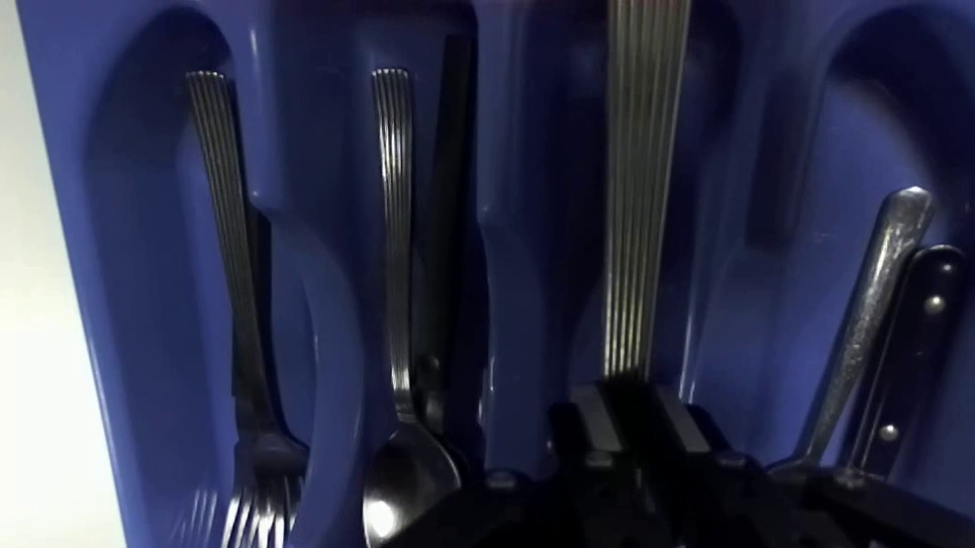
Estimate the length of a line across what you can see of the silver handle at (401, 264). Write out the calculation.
Actual size: about 12.1 cm
Edges: (390, 69), (410, 421)
Size in pixels = sqrt((410 - 390)^2 + (421 - 69)^2) = 353 px
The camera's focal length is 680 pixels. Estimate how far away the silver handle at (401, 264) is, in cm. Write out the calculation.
Depth = focal length * actual size / size in pixels = 680 * 12.1 / 353 = 23.3 cm
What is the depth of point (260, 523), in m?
0.288
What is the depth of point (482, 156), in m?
0.183
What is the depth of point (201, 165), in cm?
24.0
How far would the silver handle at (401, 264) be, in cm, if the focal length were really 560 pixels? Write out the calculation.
Depth = focal length * actual size / size in pixels = 560 * 12.1 / 353 = 19.2 cm
